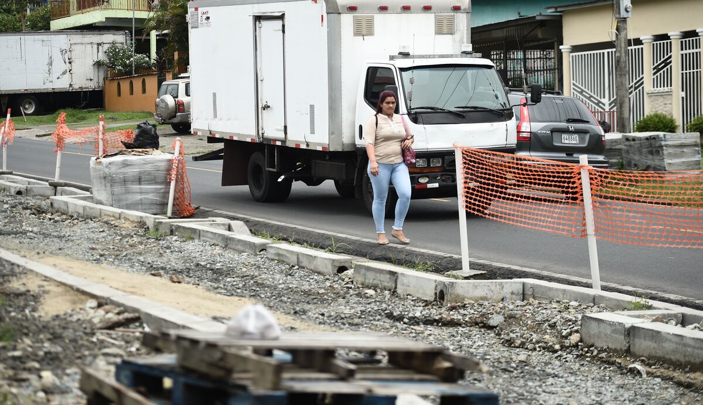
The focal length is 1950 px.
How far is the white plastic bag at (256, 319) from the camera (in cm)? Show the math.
Edge pixels: (224, 331), (281, 331)
Physical span ≈ 26.2 cm
Span in the image = 281 − 224 = 57 px
Distance from the camera = focal length × physical span / span in the image = 1950 × 26.2 / 57 = 896.3 cm
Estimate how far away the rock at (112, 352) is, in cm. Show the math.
Edge pixels: (100, 350), (126, 354)
Physical span ≈ 15.9 cm
Span in the image = √((126 − 100)² + (354 − 350)²) = 26 px
Distance from the camera = focal length × physical span / span in the image = 1950 × 15.9 / 26 = 1192.5 cm
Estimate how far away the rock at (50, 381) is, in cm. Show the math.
Edge pixels: (40, 380), (59, 380)
Physical span ≈ 10.3 cm
Span in the image = 59 − 40 = 19 px
Distance from the camera = focal length × physical span / span in the image = 1950 × 10.3 / 19 = 1057.1 cm
